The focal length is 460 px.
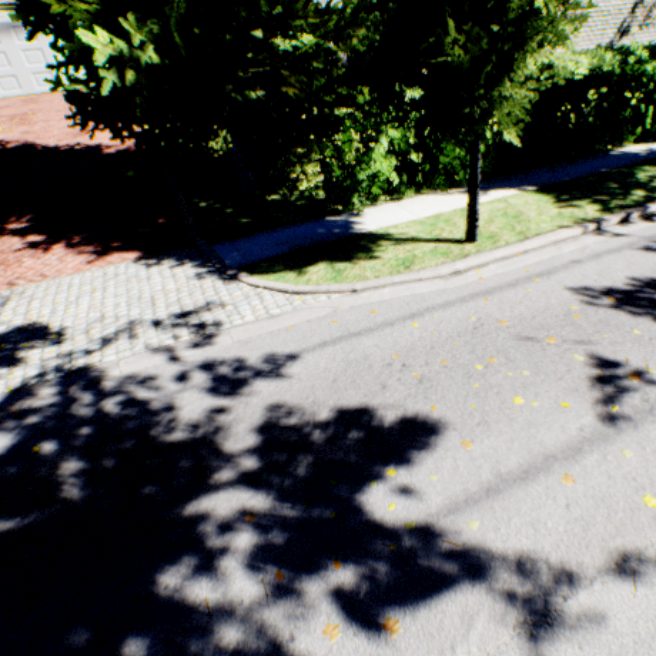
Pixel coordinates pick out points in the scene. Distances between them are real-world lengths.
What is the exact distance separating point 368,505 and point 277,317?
3298mm

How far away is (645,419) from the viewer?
156 inches

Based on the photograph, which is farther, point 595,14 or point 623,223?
point 595,14

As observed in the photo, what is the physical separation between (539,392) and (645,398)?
3.28 ft

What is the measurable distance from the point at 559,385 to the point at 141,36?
289 inches

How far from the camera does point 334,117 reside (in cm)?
859

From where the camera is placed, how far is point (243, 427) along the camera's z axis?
4.67 metres

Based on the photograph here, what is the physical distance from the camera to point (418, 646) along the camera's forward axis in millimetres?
2769

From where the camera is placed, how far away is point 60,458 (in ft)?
15.3

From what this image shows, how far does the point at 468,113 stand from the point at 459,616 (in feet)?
18.0

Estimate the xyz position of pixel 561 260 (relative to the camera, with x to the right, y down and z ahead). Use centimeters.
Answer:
(364, -105, 680)

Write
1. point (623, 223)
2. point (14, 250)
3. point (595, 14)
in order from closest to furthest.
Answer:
1. point (623, 223)
2. point (14, 250)
3. point (595, 14)

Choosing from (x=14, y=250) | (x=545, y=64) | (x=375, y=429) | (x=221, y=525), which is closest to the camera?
(x=221, y=525)

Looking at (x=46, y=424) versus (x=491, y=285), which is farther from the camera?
(x=491, y=285)

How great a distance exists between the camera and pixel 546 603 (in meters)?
2.83

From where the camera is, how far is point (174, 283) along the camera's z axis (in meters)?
7.61

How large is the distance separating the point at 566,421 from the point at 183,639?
3.58m

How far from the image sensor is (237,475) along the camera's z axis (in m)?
4.16

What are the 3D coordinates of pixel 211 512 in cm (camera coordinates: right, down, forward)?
(-95, 154, 387)

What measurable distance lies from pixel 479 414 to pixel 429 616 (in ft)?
6.43

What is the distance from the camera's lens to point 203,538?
368 cm

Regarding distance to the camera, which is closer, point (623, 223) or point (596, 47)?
point (623, 223)

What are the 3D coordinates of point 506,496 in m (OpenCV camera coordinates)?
(1.46, 1.38, 3.54)
